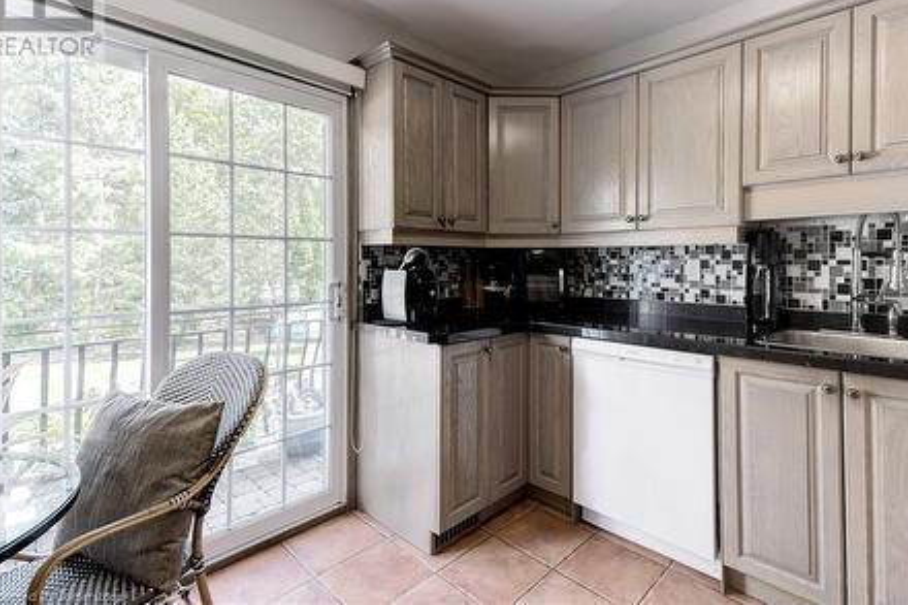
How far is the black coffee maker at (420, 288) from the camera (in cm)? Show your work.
Edge pixels: (414, 247), (424, 329)
True span: about 38.4 cm
Apparent span = sqrt((424 - 414)^2 + (329 - 247)^2) = 83 px
Focal length: about 470 px
Depth = focal length * true span / apparent span = 470 * 38.4 / 83 = 217.4 cm
